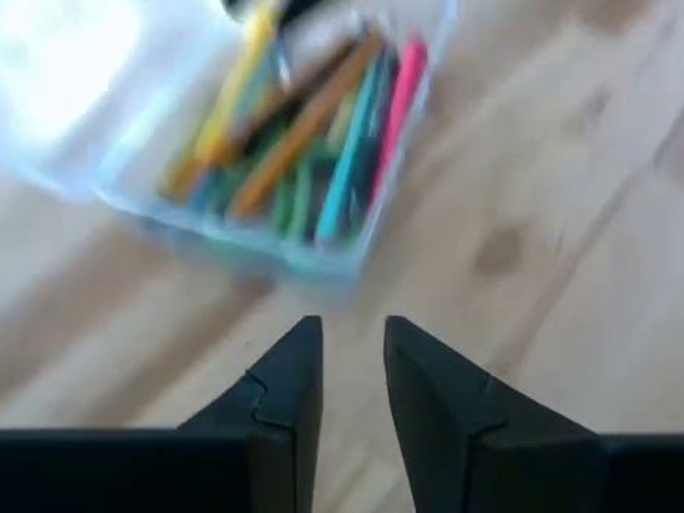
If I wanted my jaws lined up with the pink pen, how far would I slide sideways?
4.8 cm to the right
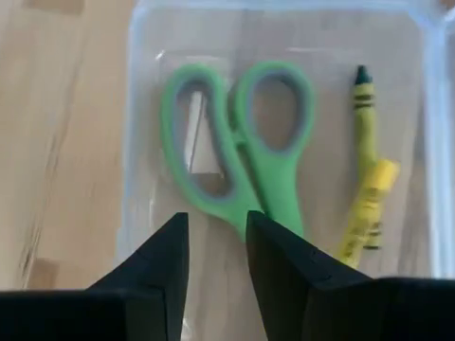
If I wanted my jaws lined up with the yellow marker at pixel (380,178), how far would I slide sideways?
7.9 cm to the right
